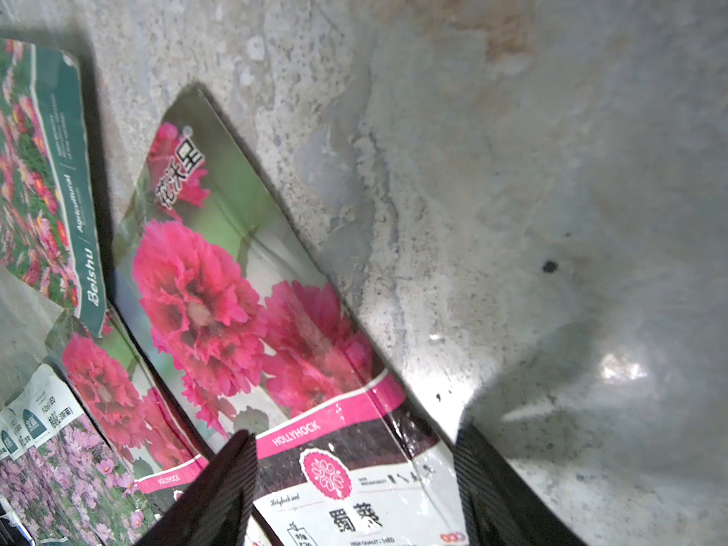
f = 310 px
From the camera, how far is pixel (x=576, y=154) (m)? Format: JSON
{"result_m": 0.066}
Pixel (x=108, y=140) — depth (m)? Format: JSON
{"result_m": 0.116}
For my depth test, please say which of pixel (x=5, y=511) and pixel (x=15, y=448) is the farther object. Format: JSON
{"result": "pixel (x=5, y=511)"}
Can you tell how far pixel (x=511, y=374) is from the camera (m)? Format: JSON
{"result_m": 0.084}
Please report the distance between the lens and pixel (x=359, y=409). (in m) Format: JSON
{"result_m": 0.106}
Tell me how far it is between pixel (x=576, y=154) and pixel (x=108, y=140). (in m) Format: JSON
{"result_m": 0.157}
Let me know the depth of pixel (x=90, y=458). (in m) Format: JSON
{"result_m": 0.212}
